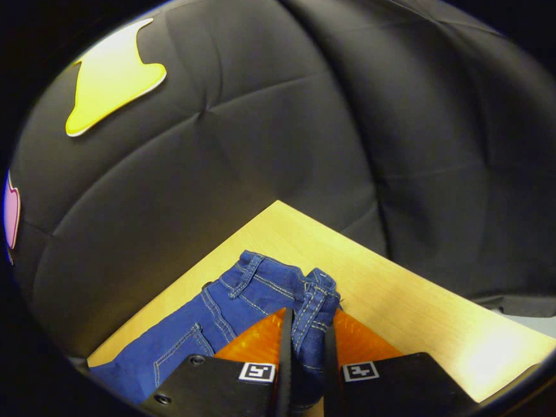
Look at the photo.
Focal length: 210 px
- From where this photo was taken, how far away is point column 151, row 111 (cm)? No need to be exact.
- about 23 cm
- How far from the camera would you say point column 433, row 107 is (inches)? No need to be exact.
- about 11 in
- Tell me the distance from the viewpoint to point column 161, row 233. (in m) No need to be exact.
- about 0.31 m
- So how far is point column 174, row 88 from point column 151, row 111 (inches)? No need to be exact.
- about 2 in
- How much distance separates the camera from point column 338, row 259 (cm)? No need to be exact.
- about 22 cm
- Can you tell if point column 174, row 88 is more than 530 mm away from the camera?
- no
